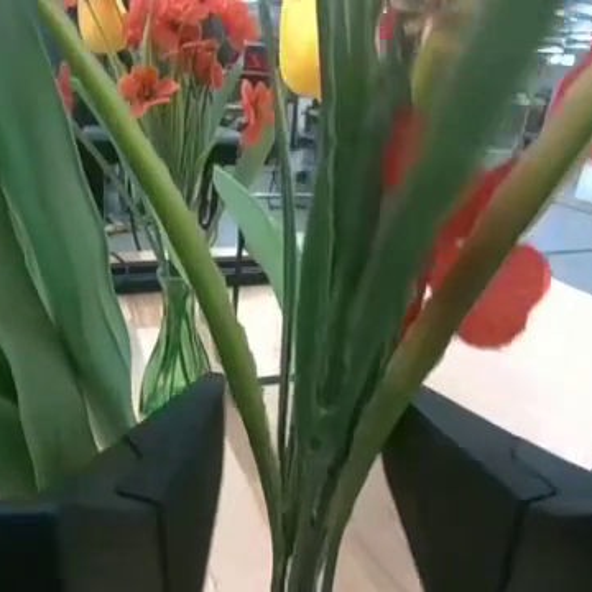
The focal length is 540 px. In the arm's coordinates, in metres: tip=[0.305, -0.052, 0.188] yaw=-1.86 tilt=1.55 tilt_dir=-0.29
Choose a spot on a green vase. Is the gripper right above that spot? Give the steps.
Green vase: pixel (176, 364)
Where the gripper would land: (302, 388)
Offset right in the picture ~ -0.057 m
Offset up in the picture ~ 0.292 m
Picture right, in the arm's axes = (cos(yaw), sin(yaw)) = (cos(-1.86), sin(-1.86)) = (-0.285, -0.958)
Picture up, in the arm's axes = (-sin(yaw), cos(yaw)) = (0.958, -0.285)
Move = offset right * picture right + offset up * picture up = -0.057 * (-0.285, -0.958) + 0.292 * (0.958, -0.285) = (0.296, -0.029) m
New position = tip + move = (0.305, -0.052) + (0.296, -0.029) = (0.601, -0.081) m
Distance to move = sqrt(0.296**2 + (-0.029)**2) = 0.297 m
Lined up (within 0.02 m)? 0.297 >= 0.02, so no
